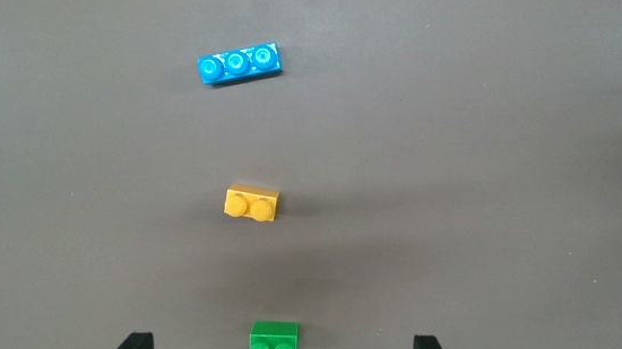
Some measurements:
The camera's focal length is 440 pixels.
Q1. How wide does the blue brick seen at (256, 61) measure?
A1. 3.3 cm.

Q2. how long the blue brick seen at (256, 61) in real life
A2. 9.4 cm.

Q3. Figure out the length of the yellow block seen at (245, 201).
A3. 6.1 cm.

